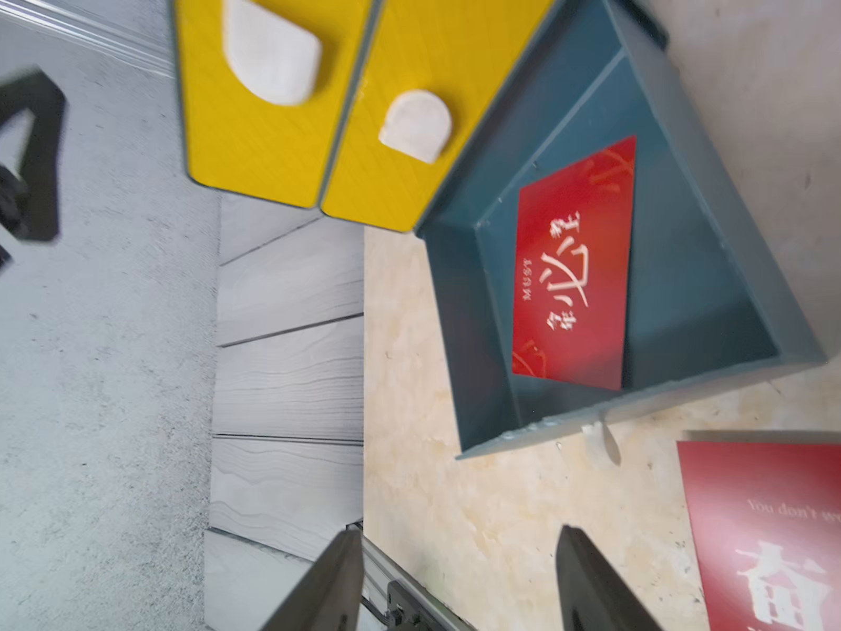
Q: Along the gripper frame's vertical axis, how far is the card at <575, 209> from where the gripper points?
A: In the tool frame, the vertical correction needed to align with the card at <575, 209> is 50 millimetres up.
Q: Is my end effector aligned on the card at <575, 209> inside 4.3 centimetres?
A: No.
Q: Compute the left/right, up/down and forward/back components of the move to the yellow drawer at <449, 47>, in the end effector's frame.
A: Shift 8 millimetres left, 126 millimetres up and 150 millimetres forward.
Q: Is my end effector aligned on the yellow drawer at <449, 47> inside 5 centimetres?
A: No.
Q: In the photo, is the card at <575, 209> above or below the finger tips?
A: In the photo, the card at <575, 209> is above the finger tips.
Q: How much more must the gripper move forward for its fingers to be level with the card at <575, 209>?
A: Still 182 millimetres.
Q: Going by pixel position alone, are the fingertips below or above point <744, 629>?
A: In the image, the fingertips are above point <744, 629>.
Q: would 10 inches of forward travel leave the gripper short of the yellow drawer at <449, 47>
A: No.
